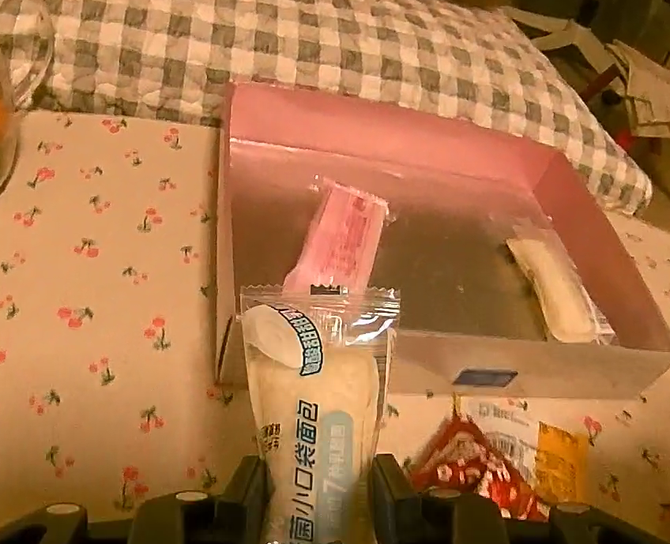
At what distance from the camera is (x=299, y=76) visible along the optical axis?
39.4cm

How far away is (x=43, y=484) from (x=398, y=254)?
0.232 metres

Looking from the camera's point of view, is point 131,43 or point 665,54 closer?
point 131,43

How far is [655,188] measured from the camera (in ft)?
4.488

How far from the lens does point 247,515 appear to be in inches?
4.17

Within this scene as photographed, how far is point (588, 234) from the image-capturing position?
387mm

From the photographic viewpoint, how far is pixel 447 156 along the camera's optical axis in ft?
1.380

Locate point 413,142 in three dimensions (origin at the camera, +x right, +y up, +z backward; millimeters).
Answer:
(56, 93, -410)

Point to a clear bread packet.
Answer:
(318, 429)

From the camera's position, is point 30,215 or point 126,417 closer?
point 126,417

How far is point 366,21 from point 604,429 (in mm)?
334

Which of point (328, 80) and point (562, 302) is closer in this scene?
point (562, 302)

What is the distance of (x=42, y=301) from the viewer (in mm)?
261

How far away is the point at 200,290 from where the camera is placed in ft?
0.961

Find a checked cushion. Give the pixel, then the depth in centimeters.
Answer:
[259, 27], 39.0 centimeters

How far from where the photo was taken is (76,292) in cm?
27.1

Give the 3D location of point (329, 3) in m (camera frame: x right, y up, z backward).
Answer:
(-0.003, 0.212, -0.429)

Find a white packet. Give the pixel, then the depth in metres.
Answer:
(555,291), 0.336 metres

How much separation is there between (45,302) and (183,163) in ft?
0.447

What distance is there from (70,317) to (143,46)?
20.2cm

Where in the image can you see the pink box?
[598, 238]

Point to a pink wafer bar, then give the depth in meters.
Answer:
(346, 232), 0.306 meters
